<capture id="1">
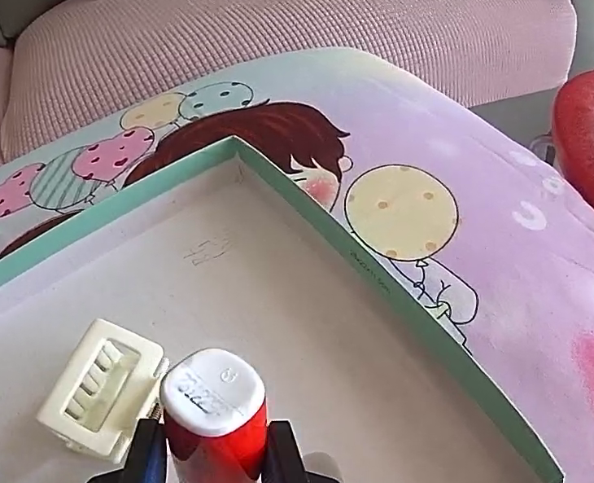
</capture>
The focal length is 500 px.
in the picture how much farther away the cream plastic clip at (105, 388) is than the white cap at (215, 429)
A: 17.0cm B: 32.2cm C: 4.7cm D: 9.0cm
D: 9.0cm
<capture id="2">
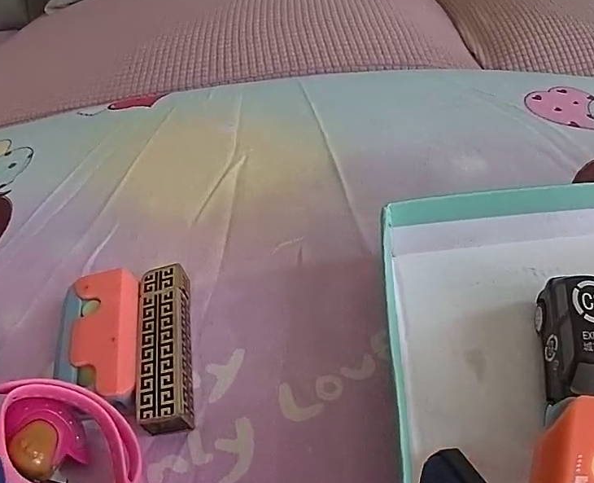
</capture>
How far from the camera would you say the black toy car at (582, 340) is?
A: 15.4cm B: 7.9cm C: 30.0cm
A: 15.4cm
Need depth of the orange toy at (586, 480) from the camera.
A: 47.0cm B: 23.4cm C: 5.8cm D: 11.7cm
D: 11.7cm
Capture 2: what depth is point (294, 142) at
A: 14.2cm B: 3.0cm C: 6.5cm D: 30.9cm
D: 30.9cm
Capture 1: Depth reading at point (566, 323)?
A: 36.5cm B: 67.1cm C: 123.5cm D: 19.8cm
D: 19.8cm
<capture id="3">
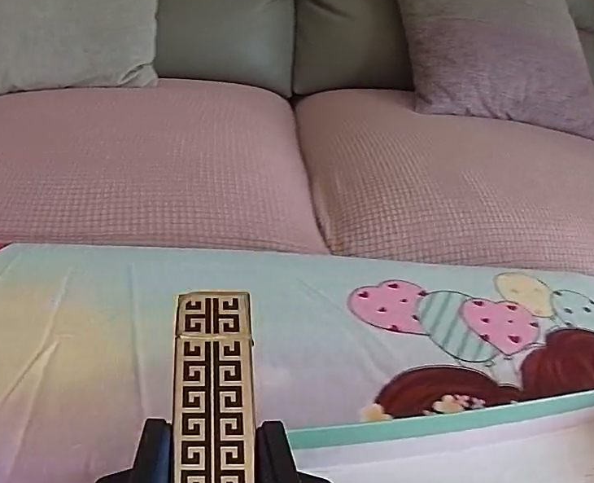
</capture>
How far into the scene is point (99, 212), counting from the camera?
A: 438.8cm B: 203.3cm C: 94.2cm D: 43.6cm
D: 43.6cm
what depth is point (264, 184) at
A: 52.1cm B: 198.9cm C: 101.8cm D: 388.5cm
A: 52.1cm
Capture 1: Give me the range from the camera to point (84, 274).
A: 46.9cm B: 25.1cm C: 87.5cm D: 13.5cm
B: 25.1cm
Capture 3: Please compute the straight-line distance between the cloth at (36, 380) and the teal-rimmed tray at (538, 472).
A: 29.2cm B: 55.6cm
A: 29.2cm
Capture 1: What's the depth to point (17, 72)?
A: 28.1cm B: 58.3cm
B: 58.3cm
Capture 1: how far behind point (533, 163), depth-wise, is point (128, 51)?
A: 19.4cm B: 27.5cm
A: 19.4cm
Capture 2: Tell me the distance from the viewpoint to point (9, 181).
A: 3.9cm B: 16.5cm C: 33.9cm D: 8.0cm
C: 33.9cm
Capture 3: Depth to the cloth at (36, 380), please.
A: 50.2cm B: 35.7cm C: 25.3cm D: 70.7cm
C: 25.3cm
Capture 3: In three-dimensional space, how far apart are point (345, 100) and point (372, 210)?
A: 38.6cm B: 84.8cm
A: 38.6cm
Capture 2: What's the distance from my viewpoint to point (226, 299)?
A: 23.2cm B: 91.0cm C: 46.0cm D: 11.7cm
A: 23.2cm
